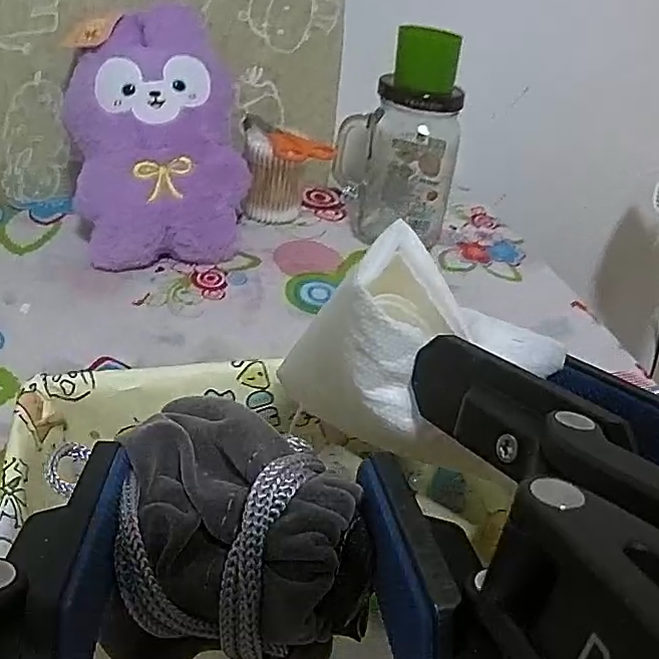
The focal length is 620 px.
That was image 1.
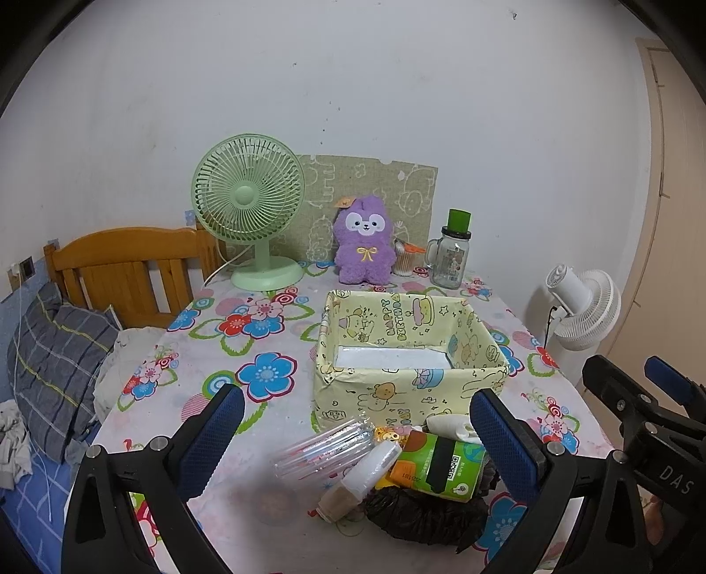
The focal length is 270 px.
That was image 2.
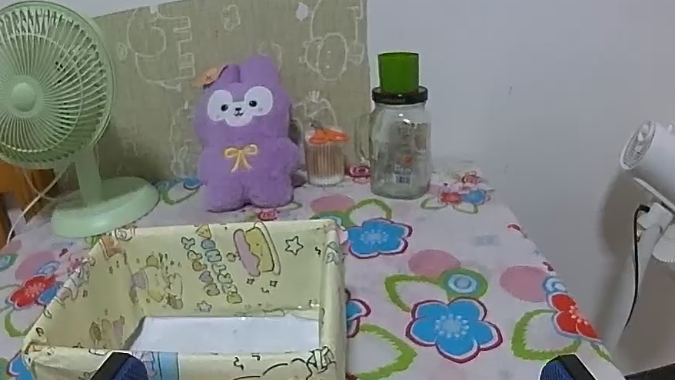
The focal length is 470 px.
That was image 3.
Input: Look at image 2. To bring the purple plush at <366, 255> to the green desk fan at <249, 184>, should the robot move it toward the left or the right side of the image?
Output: Left
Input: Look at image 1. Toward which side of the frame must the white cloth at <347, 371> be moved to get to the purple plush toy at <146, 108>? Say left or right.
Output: Left
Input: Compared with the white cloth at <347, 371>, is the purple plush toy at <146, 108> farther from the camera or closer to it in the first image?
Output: Farther
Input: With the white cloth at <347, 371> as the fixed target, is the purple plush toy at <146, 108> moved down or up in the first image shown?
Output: Down
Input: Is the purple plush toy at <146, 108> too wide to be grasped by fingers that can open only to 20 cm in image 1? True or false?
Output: False
